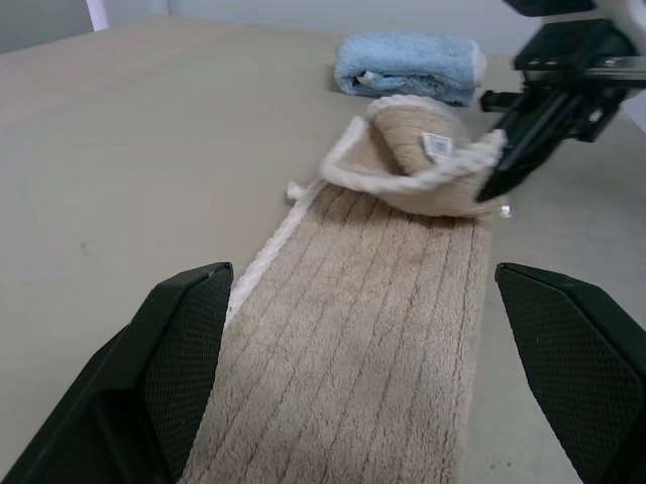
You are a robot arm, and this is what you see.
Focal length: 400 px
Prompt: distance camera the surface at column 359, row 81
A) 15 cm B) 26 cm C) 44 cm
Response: C) 44 cm

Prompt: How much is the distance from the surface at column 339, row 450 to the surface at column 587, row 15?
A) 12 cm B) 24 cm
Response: B) 24 cm

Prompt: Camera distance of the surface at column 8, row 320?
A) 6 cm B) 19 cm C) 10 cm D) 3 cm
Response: B) 19 cm

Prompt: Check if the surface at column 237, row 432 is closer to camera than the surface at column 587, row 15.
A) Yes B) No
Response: A) Yes

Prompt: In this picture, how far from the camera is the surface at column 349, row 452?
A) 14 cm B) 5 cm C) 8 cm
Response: A) 14 cm

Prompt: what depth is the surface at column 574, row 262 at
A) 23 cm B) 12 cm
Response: A) 23 cm

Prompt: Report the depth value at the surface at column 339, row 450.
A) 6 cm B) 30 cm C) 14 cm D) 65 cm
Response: C) 14 cm

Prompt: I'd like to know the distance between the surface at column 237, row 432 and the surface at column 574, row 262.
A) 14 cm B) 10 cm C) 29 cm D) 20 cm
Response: D) 20 cm

